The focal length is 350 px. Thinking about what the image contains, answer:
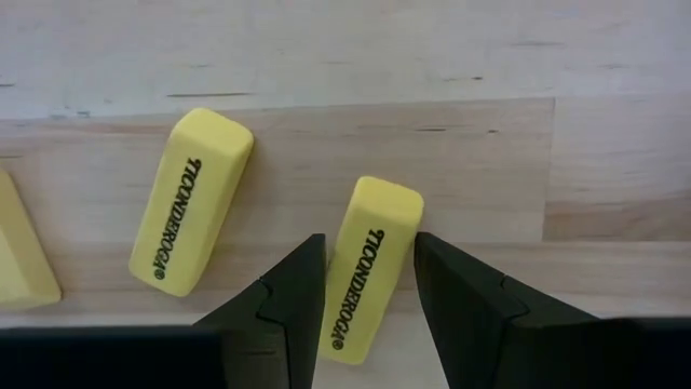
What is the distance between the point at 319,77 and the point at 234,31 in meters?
0.028

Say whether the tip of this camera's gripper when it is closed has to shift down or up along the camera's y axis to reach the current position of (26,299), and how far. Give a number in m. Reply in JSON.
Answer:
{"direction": "down", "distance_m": 0.019}

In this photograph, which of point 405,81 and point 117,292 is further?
point 117,292

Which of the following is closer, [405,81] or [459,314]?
[459,314]

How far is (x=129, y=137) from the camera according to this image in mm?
115

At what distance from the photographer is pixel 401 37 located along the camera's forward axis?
101 mm

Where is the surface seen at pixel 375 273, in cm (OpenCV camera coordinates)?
(0.9, 2.5, 10.6)

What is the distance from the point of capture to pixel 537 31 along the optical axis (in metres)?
0.098

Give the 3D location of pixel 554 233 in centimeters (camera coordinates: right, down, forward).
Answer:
(6.6, 1.3, 11.0)

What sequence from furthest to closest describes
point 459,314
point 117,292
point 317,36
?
point 117,292 → point 317,36 → point 459,314

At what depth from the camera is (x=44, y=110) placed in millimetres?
115

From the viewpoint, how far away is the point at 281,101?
108 millimetres

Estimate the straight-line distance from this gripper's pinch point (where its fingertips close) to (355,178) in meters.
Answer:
0.024

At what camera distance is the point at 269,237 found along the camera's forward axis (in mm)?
119

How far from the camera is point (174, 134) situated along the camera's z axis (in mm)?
102

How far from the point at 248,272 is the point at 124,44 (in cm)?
8.3

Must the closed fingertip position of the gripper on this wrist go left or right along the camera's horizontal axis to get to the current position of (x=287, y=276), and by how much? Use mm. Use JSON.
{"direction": "left", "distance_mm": 23}

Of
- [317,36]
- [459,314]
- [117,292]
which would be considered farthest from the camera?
[117,292]

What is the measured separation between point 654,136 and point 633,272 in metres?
0.043

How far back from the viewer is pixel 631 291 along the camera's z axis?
0.112 metres

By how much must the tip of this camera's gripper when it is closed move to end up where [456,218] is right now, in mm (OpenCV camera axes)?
(25, -10, 3)

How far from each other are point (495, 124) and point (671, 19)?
51 mm

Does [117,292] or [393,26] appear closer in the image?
[393,26]

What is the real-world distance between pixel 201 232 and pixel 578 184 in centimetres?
11.6

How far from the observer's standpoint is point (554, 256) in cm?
11.2

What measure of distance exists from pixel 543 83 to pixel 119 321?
0.544 ft

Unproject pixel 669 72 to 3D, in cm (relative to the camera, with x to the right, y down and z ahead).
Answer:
(9.1, -3.3, 9.7)
